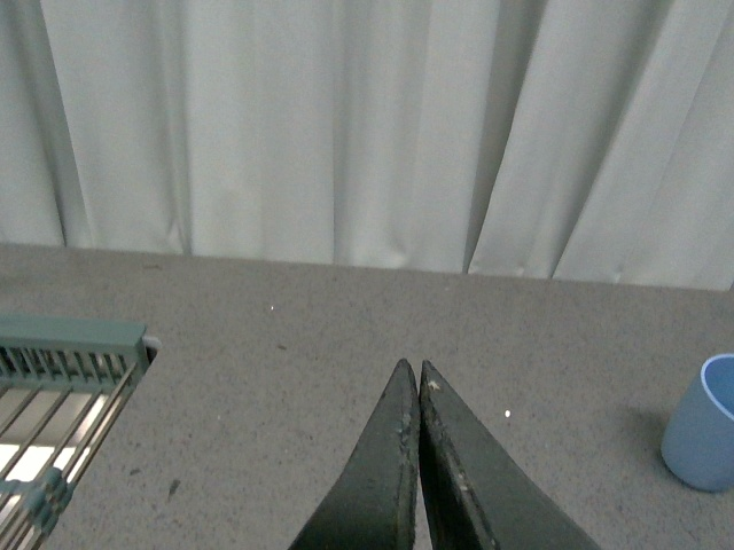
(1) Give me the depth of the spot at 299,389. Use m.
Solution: 0.462
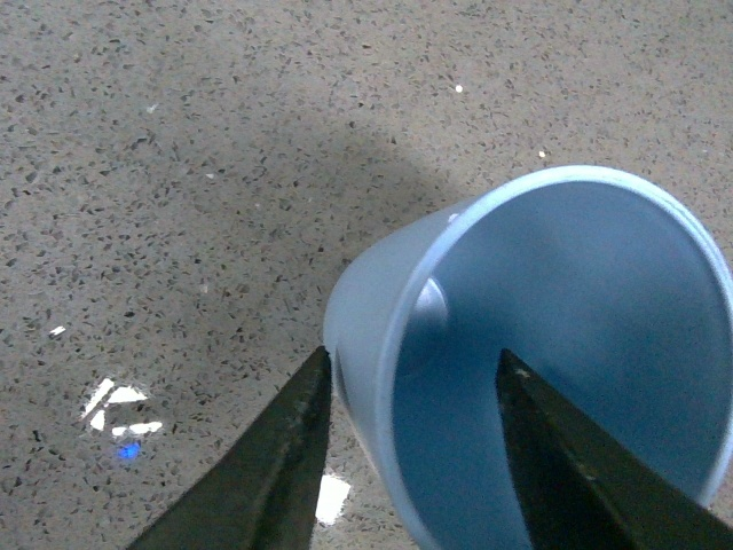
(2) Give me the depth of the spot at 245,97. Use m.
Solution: 0.170
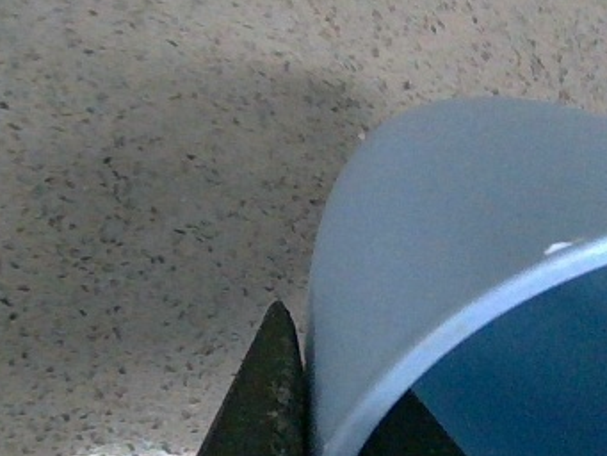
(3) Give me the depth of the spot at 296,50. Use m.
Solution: 0.224
